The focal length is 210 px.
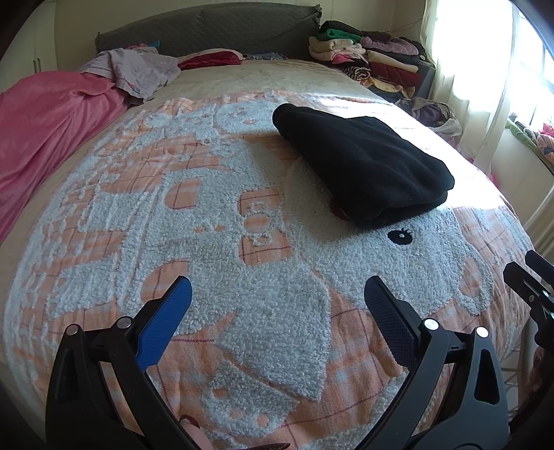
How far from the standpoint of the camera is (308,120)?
0.266 metres

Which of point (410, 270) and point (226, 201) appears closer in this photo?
point (410, 270)

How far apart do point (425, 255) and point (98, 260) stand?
351 mm

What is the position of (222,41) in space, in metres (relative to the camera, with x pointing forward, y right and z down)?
(1.307, -0.462, -1.551)

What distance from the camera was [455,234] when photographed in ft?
0.691

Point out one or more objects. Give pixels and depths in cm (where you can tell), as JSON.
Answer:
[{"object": "rumpled pale lilac garment", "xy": [142, 73], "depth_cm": 60.8}, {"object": "pink blanket", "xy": [45, 118]}]

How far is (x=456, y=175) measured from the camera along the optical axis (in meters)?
0.330

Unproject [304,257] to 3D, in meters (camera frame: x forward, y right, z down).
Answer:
(0.184, 0.025, 0.032)

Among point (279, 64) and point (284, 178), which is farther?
point (279, 64)

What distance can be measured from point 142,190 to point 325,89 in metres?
0.732

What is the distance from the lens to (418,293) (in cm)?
16.0

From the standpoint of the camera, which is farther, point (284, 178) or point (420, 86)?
point (420, 86)

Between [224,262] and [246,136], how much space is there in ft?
0.803

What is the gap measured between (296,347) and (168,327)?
91mm

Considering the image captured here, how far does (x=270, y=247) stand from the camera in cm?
19.3

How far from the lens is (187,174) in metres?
0.266

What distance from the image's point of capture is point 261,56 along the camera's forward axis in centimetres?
136.2

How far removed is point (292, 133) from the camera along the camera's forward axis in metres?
0.288
